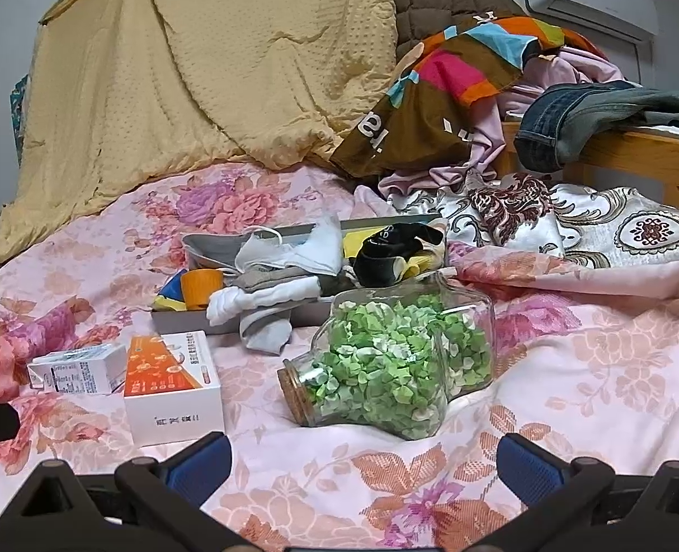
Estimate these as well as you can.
How far is the white roll at x=262, y=300 away from the spot at pixel x=70, y=235? Reply in plain English. -> Somewhere around 600 mm.
How far away from the viewer does the spot at pixel x=70, y=235 sit? Reply in plain English. -> The depth is 729 mm.
By how much does the camera's distance to the spot at pixel x=89, y=126 exceed its distance to the spot at pixel x=477, y=372? Reply in plain English. -> Something like 709 mm.
Give me the depth of the white roll at x=262, y=300. Reply in plain English. -> It's roughly 394 mm from the lens.
Tell me how far into the scene the spot at pixel x=620, y=342 sits, measured from the camera. Reply in plain English. -> 263 mm.
What is the true 3D distance from the spot at pixel x=477, y=372 to the spot at pixel x=183, y=359? Reply in plain English. -> 240 mm
How far into the scene is the spot at pixel x=110, y=390, counting from the camera? Reply in plain English. -> It's roughly 354 mm from the lens.
I want to know how far the spot at pixel x=537, y=341 is from the camera. Reply in plain English. -> Depth: 297 mm.
